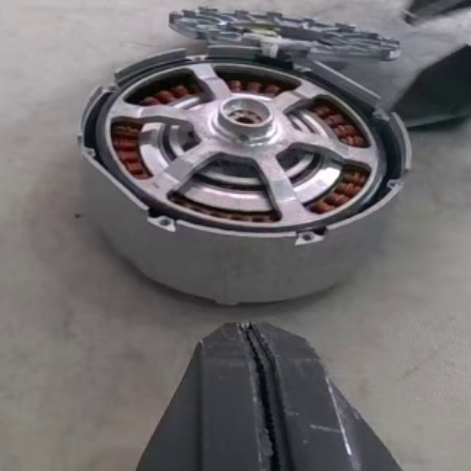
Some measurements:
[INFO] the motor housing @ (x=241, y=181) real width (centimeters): 8.7
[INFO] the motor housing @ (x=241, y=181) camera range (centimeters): 15.2
